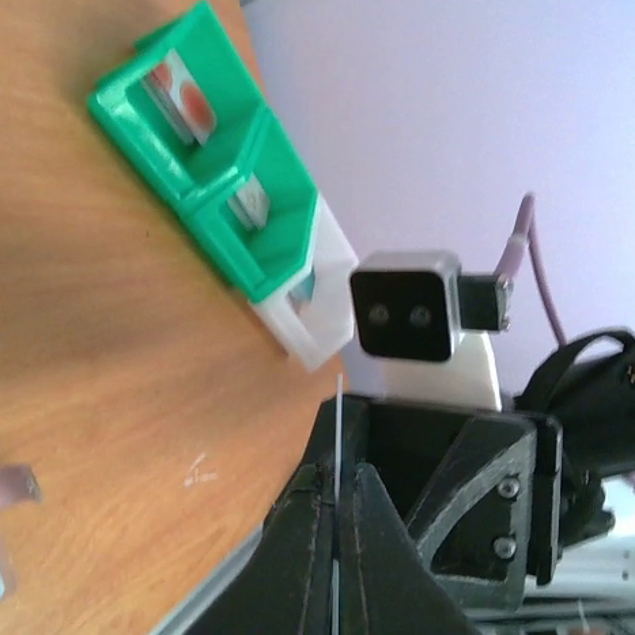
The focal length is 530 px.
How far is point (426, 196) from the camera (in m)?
0.757
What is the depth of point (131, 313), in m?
0.423
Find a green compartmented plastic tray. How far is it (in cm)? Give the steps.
Location: (196, 178)
Endpoints: (137, 42), (306, 259)
Size in the image = sqrt((306 - 137)^2 + (259 - 42)^2) = 275 px
Actual size: about 26.5 cm
Depth = focal length * actual size / size in the image = 530 * 26.5 / 275 = 51.1 cm
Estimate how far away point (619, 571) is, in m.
0.423
